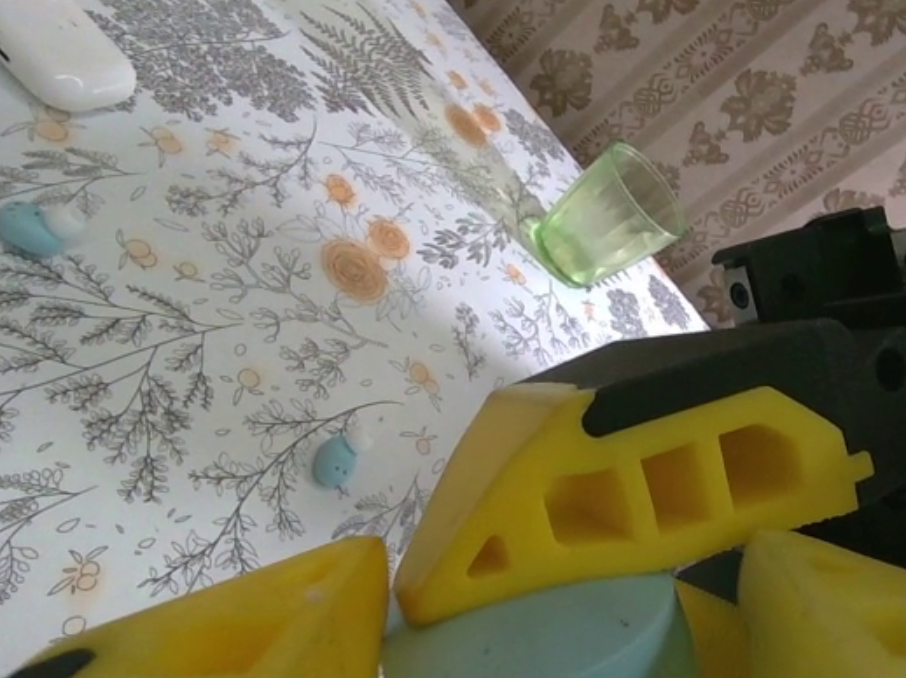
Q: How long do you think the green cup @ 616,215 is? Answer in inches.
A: 4.4 in end to end.
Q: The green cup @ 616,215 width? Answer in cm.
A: I'd estimate 7.4 cm.
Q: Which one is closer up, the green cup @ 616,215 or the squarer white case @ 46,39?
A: The squarer white case is in front.
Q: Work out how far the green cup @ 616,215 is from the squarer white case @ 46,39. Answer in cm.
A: Around 31.7 cm.
